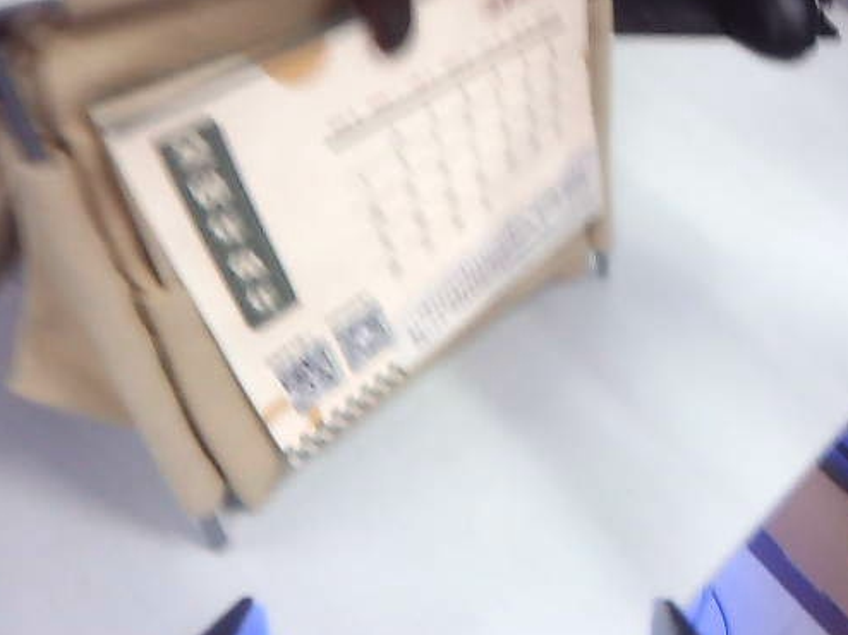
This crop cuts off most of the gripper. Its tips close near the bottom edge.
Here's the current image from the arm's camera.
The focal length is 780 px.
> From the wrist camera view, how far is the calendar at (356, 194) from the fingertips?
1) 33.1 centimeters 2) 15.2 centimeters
2
